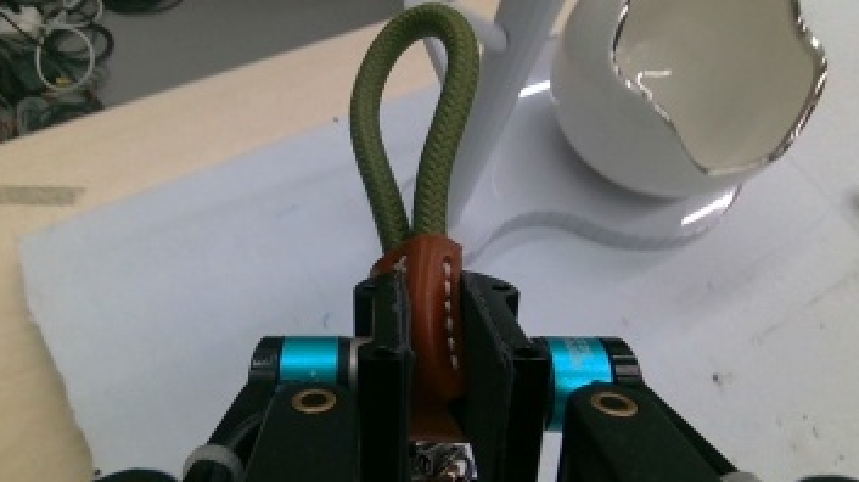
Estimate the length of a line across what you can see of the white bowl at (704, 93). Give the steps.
Real size ≈ 13.3 cm
Edge pixels: (556, 99), (818, 99)
Size in the image = 818 − 556 = 262 px
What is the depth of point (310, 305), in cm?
28.0
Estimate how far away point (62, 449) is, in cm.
25.6
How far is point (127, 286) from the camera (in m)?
0.272
